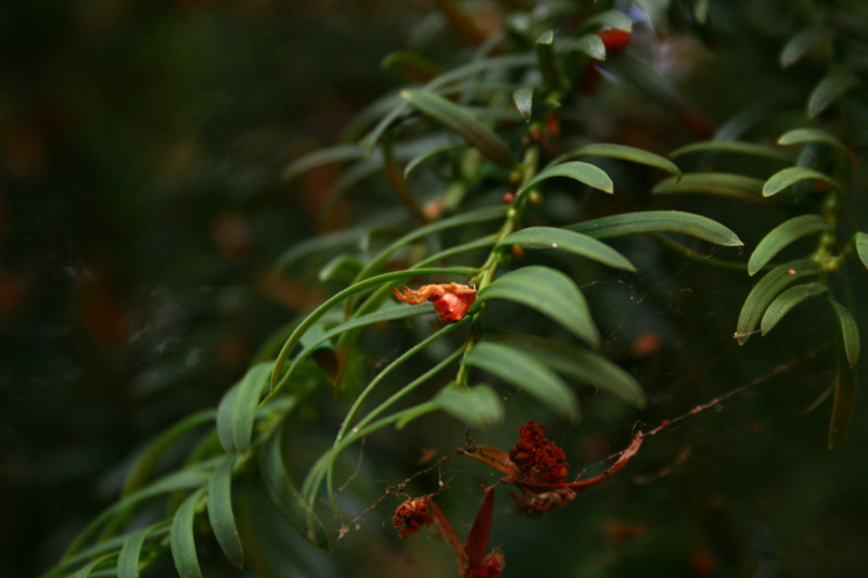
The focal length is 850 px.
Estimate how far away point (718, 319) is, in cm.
14.6
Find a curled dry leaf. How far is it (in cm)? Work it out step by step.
Location: (442, 298)
Edge pixels: (392, 291), (472, 303)
Span in the image = √((472 - 392)² + (303 - 291)²) = 81 px
Physical span ≈ 1.1 cm
Distance = focal length × physical span / span in the image = 850 × 1.1 / 81 = 11.5 cm
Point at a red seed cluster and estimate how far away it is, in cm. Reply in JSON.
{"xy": [539, 456], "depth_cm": 11.8}
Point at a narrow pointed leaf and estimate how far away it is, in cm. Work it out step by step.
Location: (659, 226)
Edge pixels: (570, 226), (739, 239)
Span in the image = √((739 - 570)² + (239 - 226)²) = 169 px
Physical span ≈ 2.5 cm
Distance = focal length × physical span / span in the image = 850 × 2.5 / 169 = 12.6 cm
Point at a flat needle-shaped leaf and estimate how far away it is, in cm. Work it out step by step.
Location: (567, 245)
Edge pixels: (507, 235), (635, 268)
Span in the image = √((635 - 507)² + (268 - 235)²) = 132 px
Physical span ≈ 1.8 cm
Distance = focal length × physical span / span in the image = 850 × 1.8 / 132 = 11.6 cm
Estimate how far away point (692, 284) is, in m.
0.146
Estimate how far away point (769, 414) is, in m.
0.167
